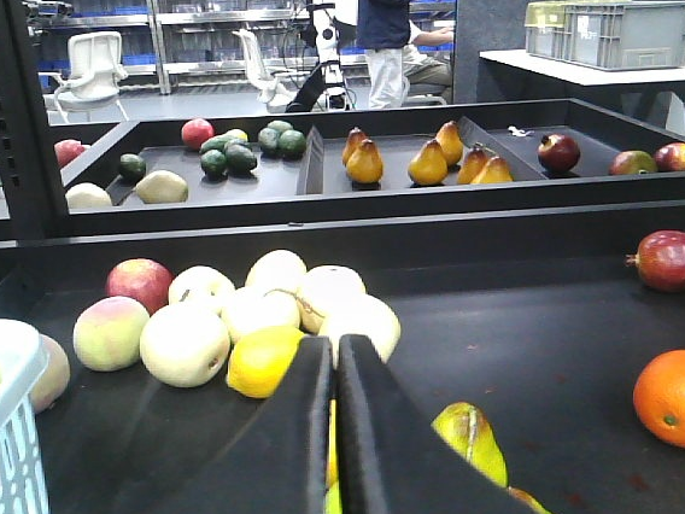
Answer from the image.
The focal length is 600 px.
more remote of the spot at pixel [680, 196] and the spot at pixel [271, 193] - The spot at pixel [271, 193]
depth reading for the spot at pixel [390, 331] - 59 cm
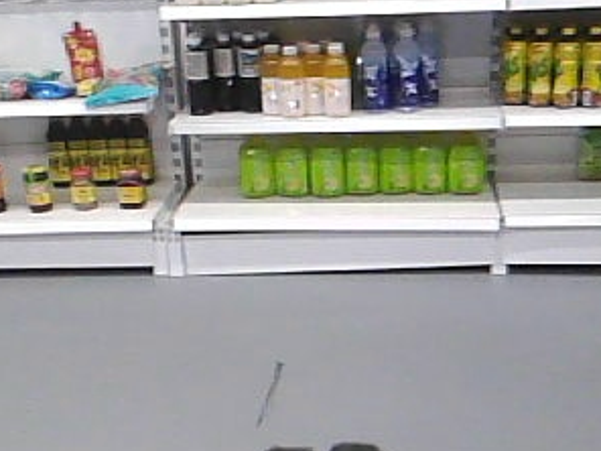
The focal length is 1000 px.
more remote of the spot at pixel [522, 21] and the spot at pixel [585, 393] - The spot at pixel [522, 21]
depth reading for the spot at pixel [80, 94] - 275 cm
